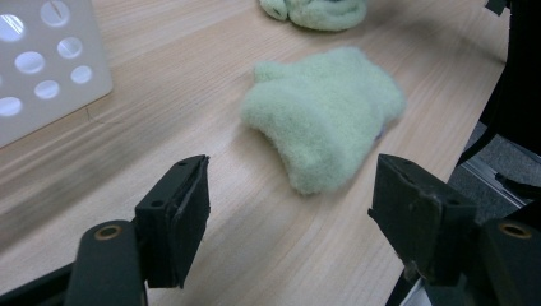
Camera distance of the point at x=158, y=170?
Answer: 13.4 cm
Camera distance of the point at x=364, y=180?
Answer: 16.0 cm
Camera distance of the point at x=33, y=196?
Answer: 11.5 cm
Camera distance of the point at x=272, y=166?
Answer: 15.0 cm
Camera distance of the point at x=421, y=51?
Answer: 24.6 cm
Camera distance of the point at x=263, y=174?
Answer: 14.7 cm
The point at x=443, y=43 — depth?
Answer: 26.2 cm
